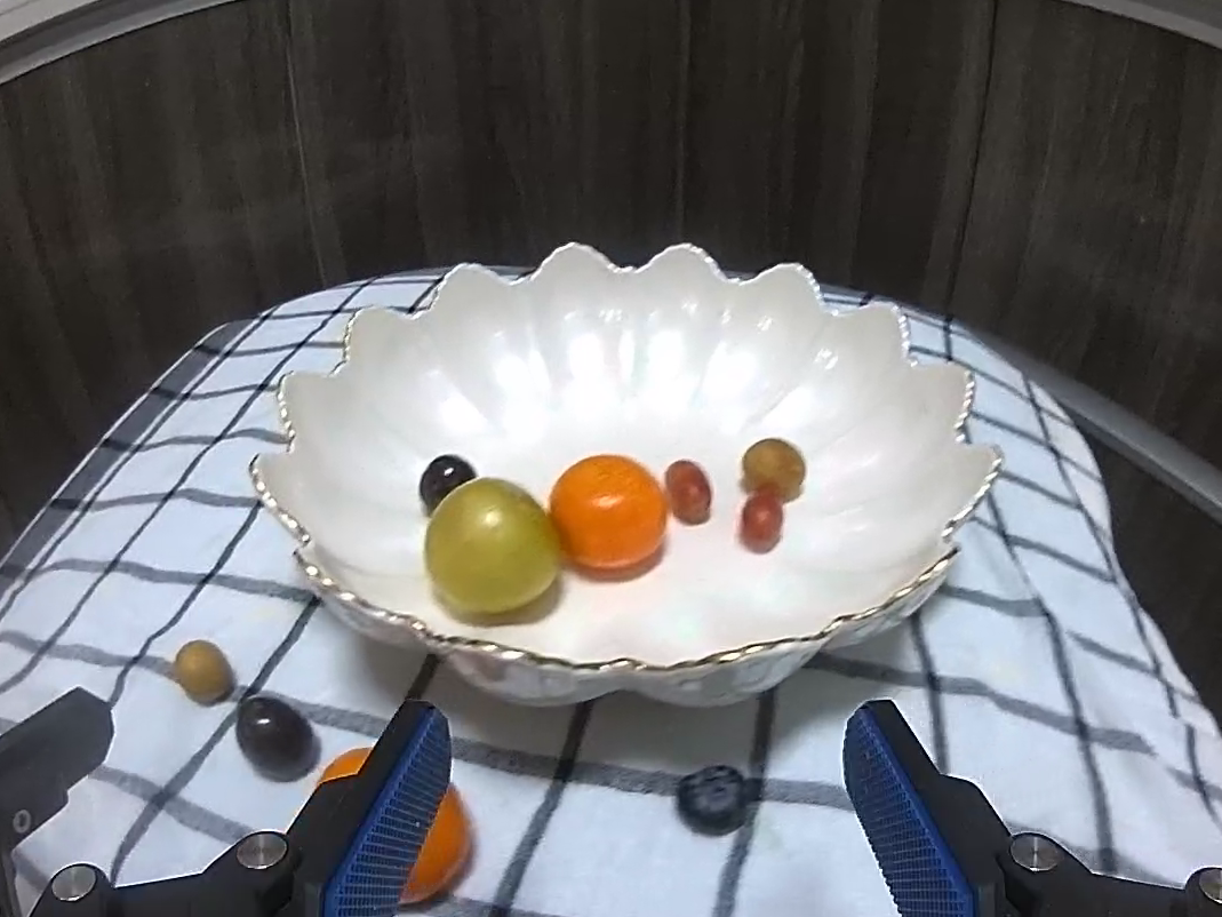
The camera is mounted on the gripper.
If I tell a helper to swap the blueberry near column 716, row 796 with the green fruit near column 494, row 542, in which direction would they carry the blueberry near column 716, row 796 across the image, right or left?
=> left
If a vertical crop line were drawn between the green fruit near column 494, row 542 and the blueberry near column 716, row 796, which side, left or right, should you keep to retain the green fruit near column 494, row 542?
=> left
